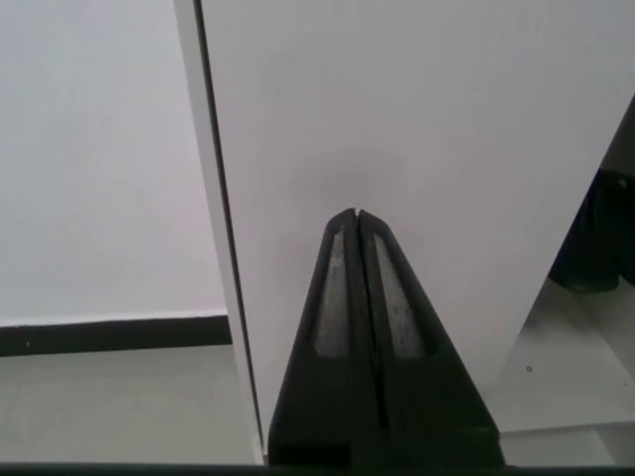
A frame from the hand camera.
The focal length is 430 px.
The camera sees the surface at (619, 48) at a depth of 21 cm.
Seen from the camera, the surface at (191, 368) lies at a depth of 69 cm.
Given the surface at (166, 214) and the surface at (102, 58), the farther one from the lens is the surface at (166, 214).
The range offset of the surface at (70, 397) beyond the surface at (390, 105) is 44 cm.
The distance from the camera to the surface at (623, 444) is 56 cm.
